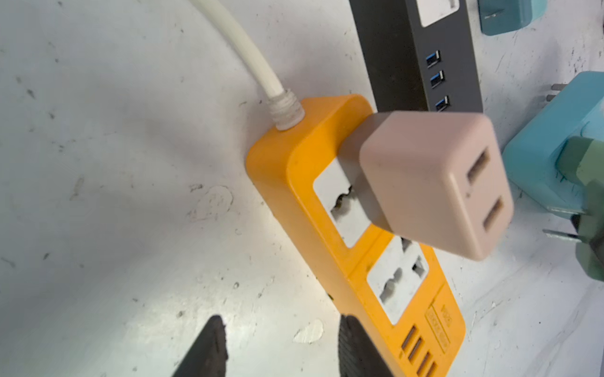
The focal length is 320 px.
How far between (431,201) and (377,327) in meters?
0.075

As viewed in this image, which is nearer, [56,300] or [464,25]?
[56,300]

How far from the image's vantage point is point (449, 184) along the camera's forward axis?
8.8 cm

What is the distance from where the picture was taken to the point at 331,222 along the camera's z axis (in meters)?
0.124

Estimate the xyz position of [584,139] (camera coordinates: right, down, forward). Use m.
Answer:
(0.205, -0.035, 0.237)

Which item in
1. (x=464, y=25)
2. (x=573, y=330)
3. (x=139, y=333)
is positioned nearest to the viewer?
(x=139, y=333)

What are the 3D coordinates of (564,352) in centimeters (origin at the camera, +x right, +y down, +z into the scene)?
(32.3, 18.7, 42.8)

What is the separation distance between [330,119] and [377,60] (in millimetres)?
62

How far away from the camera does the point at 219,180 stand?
0.127m

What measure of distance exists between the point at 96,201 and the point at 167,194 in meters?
0.023

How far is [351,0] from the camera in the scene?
0.152m

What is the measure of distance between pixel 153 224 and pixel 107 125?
36 millimetres

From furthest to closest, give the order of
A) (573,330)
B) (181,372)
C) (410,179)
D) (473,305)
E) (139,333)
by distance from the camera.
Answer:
1. (573,330)
2. (473,305)
3. (139,333)
4. (410,179)
5. (181,372)

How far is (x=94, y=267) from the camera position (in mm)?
106

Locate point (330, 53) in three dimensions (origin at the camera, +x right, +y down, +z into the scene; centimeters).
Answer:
(1.4, -6.2, 15.1)

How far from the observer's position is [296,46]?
139mm

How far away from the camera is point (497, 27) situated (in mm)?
219

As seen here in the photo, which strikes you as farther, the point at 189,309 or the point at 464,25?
the point at 464,25

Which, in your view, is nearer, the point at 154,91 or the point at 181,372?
the point at 181,372

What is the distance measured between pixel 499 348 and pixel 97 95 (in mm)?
362

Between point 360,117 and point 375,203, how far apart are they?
32mm

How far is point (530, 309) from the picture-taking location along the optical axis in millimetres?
343

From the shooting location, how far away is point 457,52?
0.160 meters
